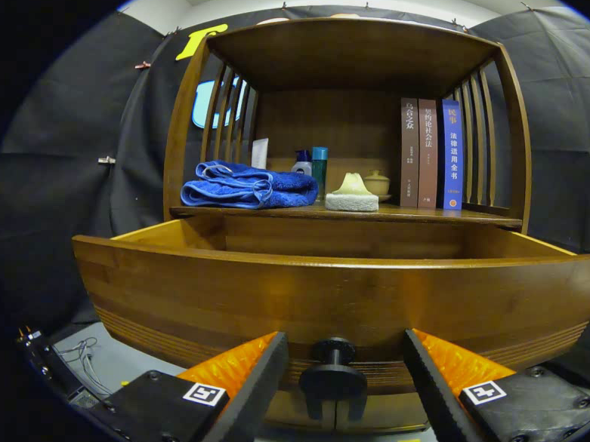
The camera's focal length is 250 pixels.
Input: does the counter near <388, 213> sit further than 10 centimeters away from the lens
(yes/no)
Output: yes
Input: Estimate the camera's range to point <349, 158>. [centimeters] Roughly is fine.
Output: 61
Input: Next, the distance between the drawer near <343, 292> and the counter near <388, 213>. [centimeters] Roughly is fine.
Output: 19
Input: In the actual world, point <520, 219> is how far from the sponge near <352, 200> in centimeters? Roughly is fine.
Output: 25
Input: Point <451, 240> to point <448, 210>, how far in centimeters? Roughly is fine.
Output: 7
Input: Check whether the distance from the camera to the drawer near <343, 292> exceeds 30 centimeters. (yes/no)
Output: no
